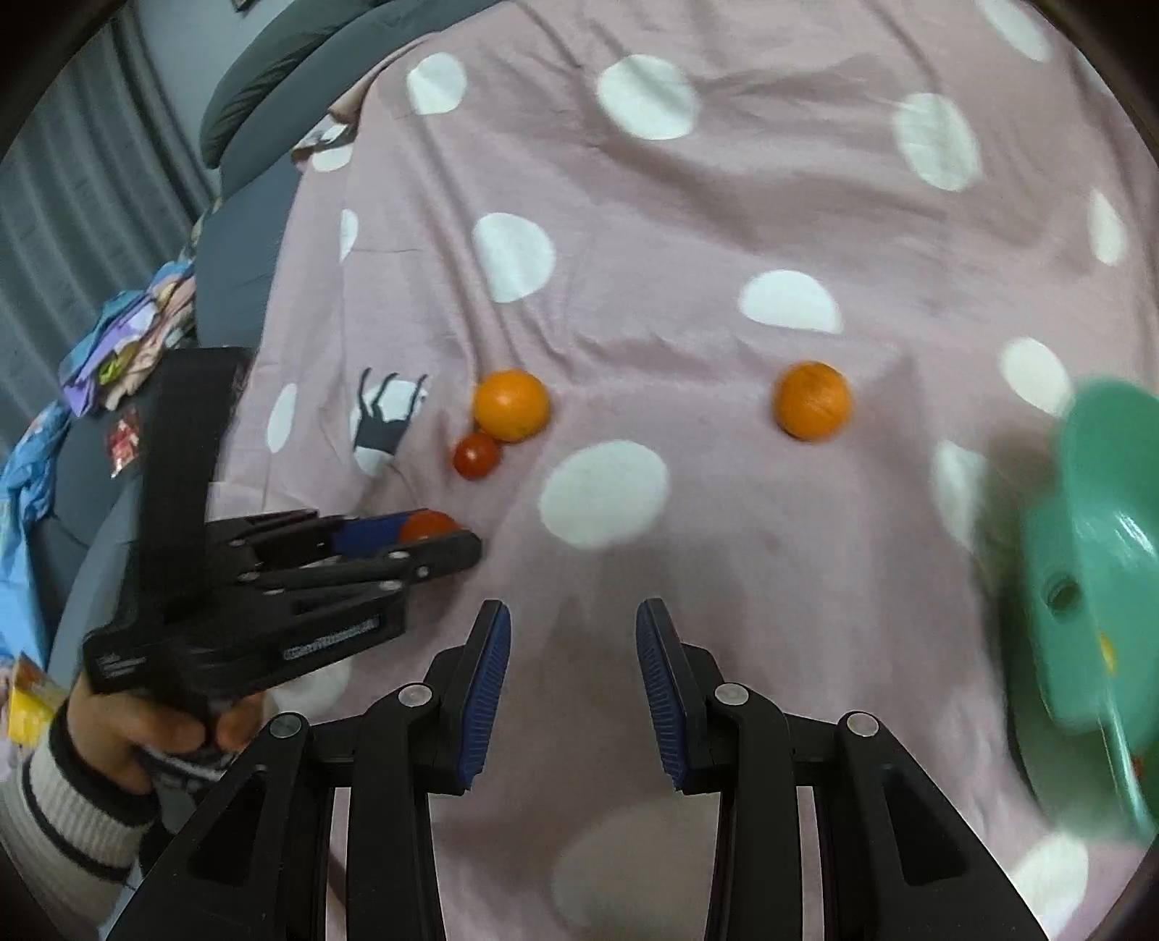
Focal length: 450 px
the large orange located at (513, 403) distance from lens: 24.7 cm
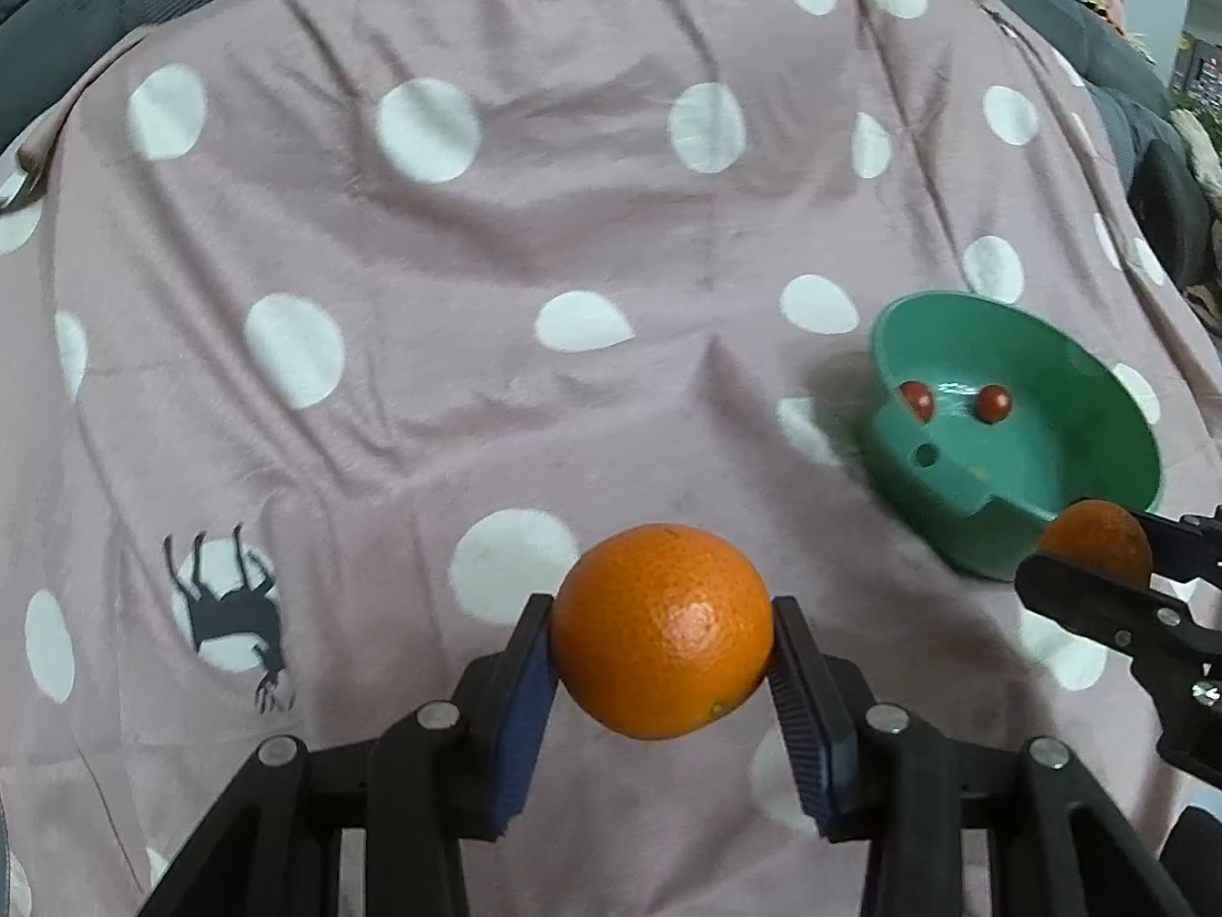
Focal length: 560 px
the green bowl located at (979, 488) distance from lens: 21.5 cm
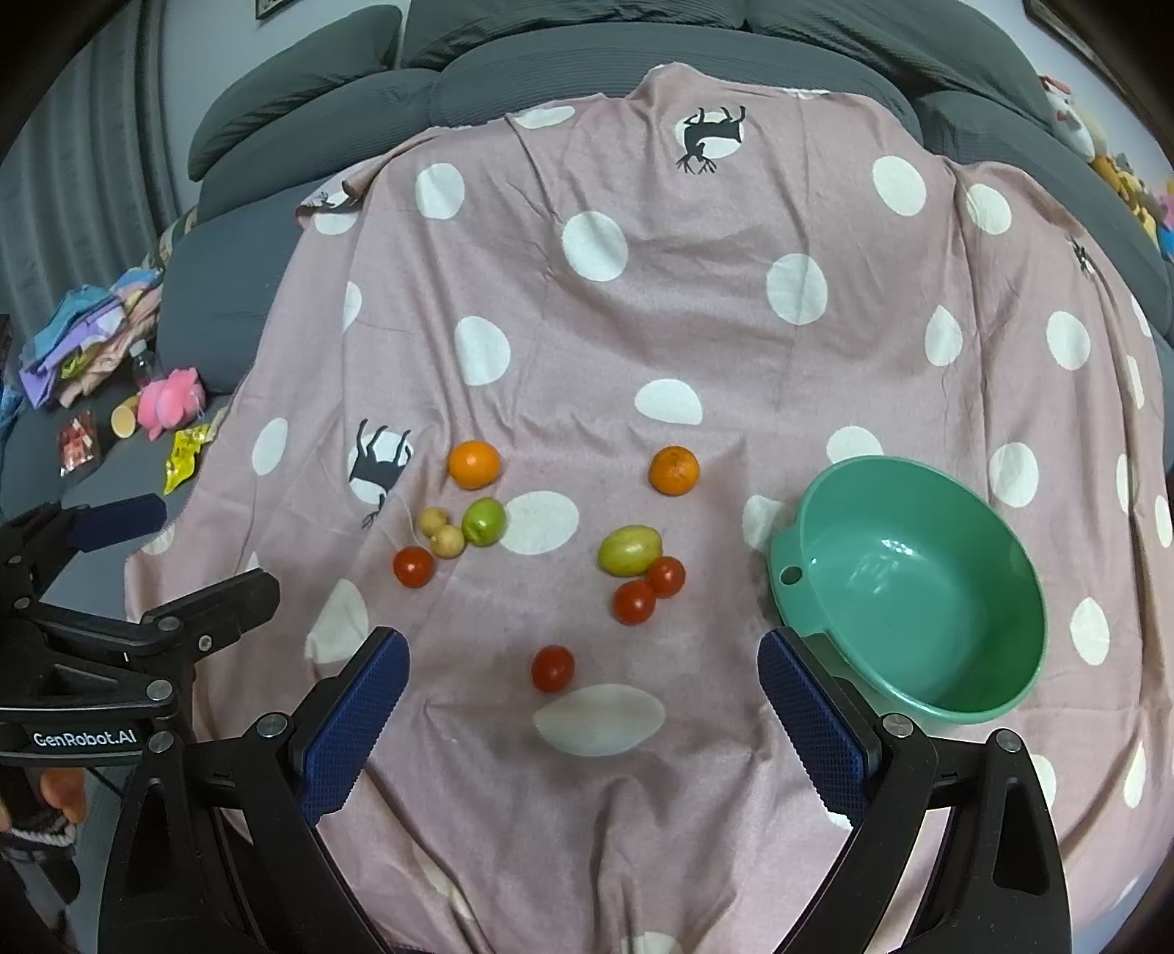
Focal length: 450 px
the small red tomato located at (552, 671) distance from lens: 24.6 cm
